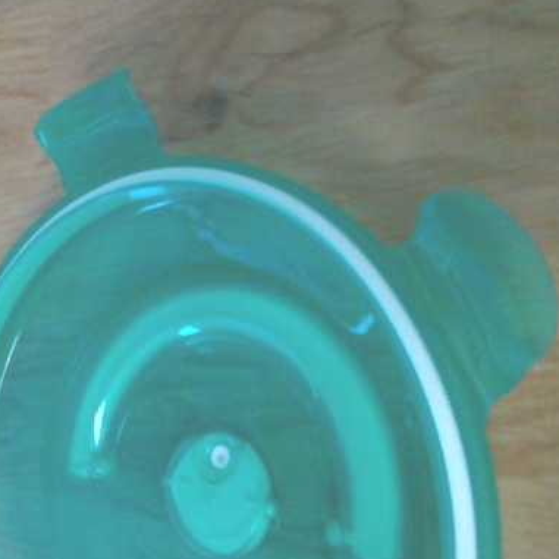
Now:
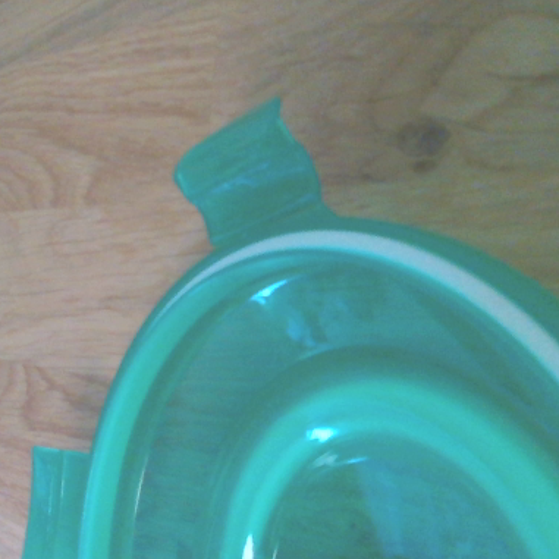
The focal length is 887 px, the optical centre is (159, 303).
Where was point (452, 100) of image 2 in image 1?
[230, 74]
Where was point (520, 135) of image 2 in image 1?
[278, 98]
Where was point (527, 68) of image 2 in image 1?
[279, 47]
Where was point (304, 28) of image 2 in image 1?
[118, 21]
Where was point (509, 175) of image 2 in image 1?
[273, 128]
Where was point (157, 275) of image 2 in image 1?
[14, 233]
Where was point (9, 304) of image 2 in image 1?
out of view
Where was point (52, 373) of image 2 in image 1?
out of view
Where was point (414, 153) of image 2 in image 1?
[206, 116]
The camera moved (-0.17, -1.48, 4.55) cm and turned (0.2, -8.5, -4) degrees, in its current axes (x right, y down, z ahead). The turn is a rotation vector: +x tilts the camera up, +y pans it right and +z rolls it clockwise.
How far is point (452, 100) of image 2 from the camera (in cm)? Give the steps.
Same point in image 1: (230, 74)
Lens distortion: small
Without the rotation = (230, 74) rotated by (-0.2, 8.5, 4) degrees = (381, 82)
Shift in x = 381 - 452 = -71 px
Pixels from centre = 381 - 159 = 222 px
Depth = (focal length * move right - pixels from centre * move ahead) / shift = (887 * (-0.17) - 222 * 4.55) / (-71) = (-150.79 - 1010.1) / (-71) = -1160.89 / (-71) = 16.4 cm
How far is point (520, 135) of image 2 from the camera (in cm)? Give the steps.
Same point in image 1: (278, 98)
Lens distortion: small
Without the rotation = (278, 98) rotated by (-0.2, 8.5, 4) degrees = (430, 108)
Shift in x = 430 - 520 = -90 px
Pixels from centre = 430 - 159 = 271 px
Depth = (focal length * move right - pixels from centre * move ahead) / shift = (887 * (-0.17) - 271 * 4.55) / (-90) = (-150.79 - 1233.05) / (-90) = -1383.84 / (-90) = 15.4 cm
